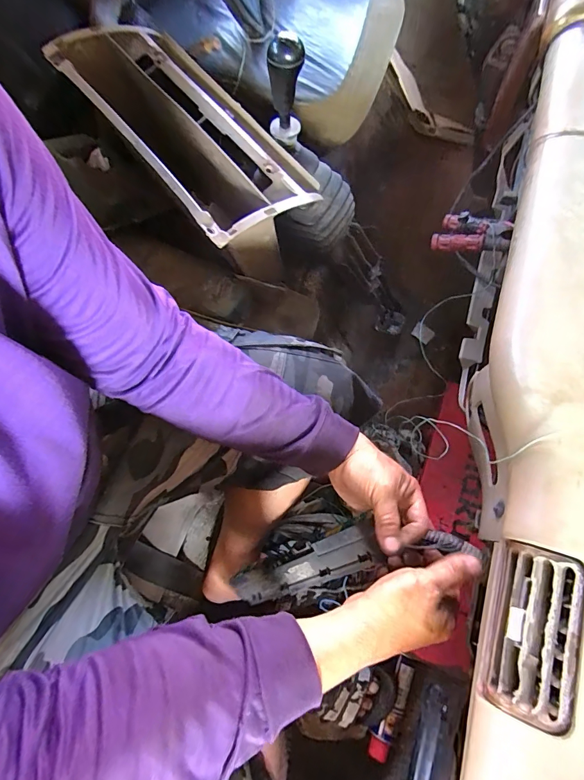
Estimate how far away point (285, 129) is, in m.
0.516
